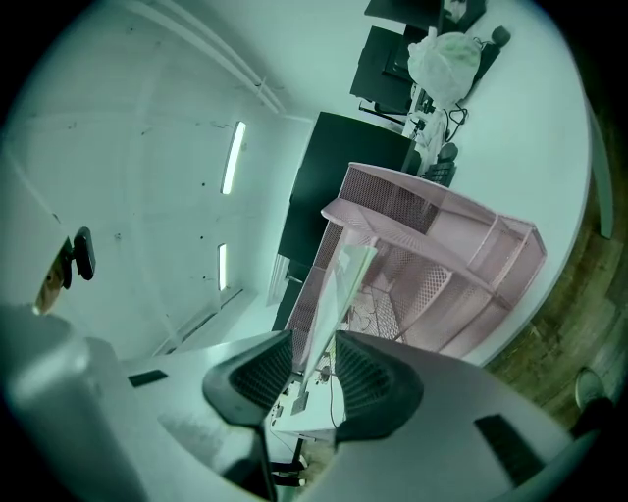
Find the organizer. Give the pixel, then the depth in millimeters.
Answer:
(443, 215), 292 millimeters

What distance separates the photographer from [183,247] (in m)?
1.982

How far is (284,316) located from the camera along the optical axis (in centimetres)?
114.4

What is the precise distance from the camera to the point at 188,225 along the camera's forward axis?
1970mm

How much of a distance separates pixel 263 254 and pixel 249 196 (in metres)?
1.402

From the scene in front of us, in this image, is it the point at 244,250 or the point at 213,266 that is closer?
the point at 213,266

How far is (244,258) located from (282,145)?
9.277 ft

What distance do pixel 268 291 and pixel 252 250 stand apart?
3.668ft

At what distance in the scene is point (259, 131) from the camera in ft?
7.697

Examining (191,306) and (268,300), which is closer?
(191,306)

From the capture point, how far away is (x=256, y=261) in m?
3.625

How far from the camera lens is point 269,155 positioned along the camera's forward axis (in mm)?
2675

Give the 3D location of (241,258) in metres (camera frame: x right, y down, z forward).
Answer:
(-1.906, 0.110, 3.652)

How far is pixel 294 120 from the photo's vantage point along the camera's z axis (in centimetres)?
232.8

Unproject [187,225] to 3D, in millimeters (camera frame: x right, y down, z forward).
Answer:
(-2050, -473, 1948)

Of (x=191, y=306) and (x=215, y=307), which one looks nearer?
(x=191, y=306)

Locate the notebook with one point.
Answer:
[343,283]

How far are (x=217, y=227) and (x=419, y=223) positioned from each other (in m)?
3.208

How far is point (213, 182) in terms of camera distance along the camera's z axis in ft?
6.957
